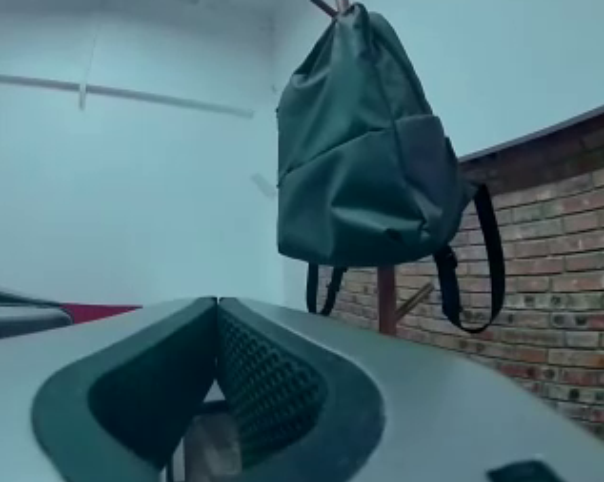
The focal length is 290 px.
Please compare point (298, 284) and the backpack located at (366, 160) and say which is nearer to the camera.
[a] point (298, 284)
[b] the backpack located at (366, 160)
b
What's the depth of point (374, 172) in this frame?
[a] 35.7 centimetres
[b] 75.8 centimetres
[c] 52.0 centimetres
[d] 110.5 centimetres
a
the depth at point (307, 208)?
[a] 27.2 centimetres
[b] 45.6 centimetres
b
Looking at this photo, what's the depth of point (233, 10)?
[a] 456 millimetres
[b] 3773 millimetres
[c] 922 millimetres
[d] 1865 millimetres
d
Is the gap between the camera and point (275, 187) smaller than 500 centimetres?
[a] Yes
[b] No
a
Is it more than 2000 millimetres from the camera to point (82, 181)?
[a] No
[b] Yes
a
